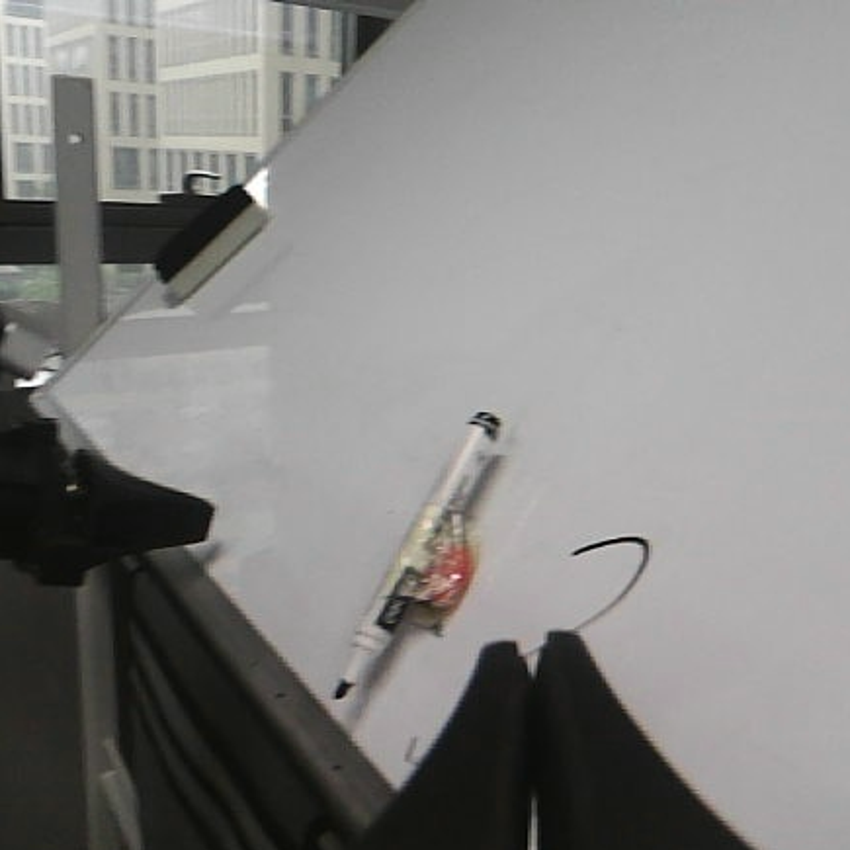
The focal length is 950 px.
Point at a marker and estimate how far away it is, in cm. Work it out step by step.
Pixel: (403, 585)
Edge pixels: (358, 681), (499, 424)
Span in pixels = √((499 - 358)² + (681 - 424)²) = 293 px
Real span ≈ 13.0 cm
Depth = focal length × real span / span in pixels = 950 × 13.0 / 293 = 42.2 cm
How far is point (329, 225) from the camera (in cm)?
76.8
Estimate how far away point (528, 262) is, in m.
0.549
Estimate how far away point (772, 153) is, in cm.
46.8
